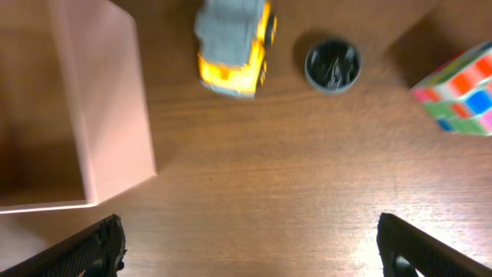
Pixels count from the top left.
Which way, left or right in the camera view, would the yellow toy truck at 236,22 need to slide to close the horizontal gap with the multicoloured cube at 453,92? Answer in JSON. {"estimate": "right"}
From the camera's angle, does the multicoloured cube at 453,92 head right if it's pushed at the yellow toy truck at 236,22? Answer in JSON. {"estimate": "no"}
